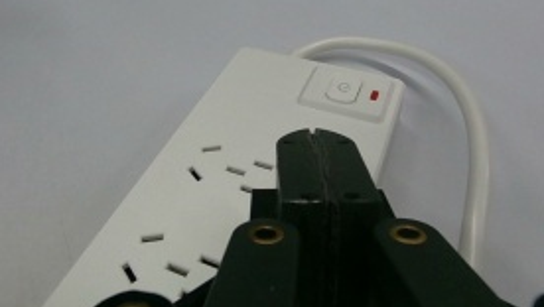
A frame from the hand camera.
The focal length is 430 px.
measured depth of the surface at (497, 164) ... 19.2 centimetres.
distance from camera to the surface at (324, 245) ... 7.7 centimetres.
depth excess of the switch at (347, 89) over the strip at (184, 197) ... 3.1 centimetres.
